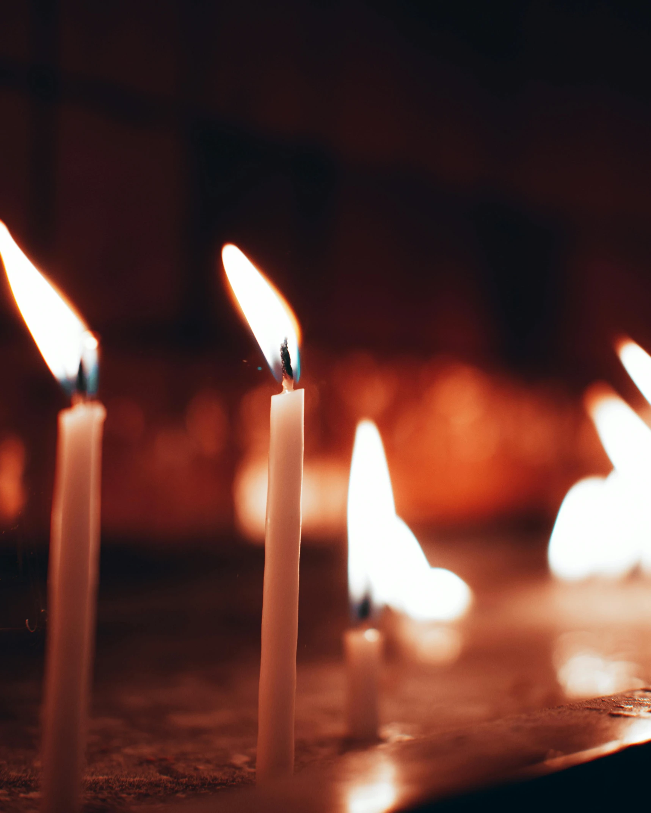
Prompt: Looking at this photo, what's the depth of the lit candle at pixel (278, 514)?
Response: 262 mm

Prompt: please estimate depth for the glowing flame tip at pixel (265, 313)
Response: 282 mm

Prompt: From where this photo was taken, how far away is the candle base at pixel (362, 682)?
Response: 328 mm

Prompt: Is the camera closer to point (291, 506) than to point (32, 615)? Reply YES or NO.
Response: YES

Prompt: At what distance from the camera does point (77, 629) appear?
Response: 235 mm

